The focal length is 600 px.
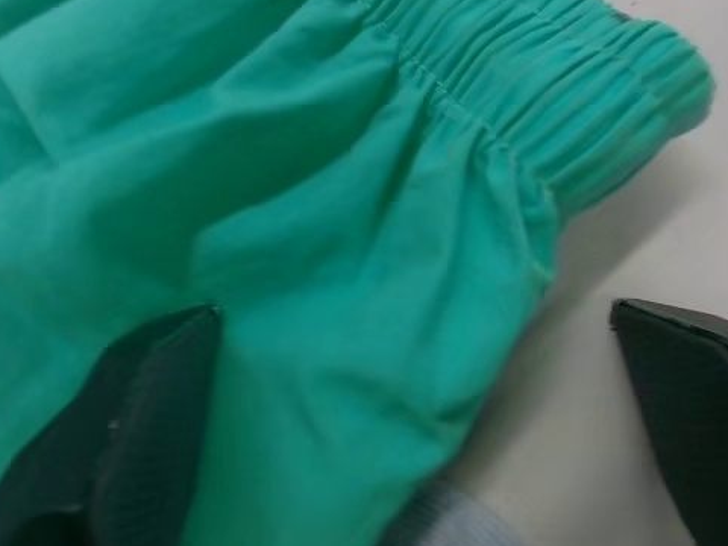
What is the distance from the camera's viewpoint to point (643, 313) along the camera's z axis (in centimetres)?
8.9

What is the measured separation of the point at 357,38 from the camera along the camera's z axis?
3.78 inches

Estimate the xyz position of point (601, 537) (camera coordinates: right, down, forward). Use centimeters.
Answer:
(3.8, 4.3, 9.6)

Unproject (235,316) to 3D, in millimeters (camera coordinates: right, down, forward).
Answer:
(-21, 7, 95)

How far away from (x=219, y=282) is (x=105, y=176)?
23 millimetres

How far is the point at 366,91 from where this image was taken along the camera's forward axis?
9.4cm

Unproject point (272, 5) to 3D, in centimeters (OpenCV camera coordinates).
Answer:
(-1.5, -4.3, 9.5)

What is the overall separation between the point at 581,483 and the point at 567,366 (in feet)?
0.063

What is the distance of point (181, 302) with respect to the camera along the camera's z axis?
3.71 inches

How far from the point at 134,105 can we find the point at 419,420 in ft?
0.211

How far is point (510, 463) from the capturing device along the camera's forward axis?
0.103 meters

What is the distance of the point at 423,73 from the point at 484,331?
1.63 inches

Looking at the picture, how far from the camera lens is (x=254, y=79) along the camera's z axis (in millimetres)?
93

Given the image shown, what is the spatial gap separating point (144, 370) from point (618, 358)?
7.7 cm

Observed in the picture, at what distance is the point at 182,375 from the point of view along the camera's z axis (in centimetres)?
7.9

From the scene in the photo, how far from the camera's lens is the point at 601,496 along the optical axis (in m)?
0.097

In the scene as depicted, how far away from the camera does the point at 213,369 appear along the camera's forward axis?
9.1cm
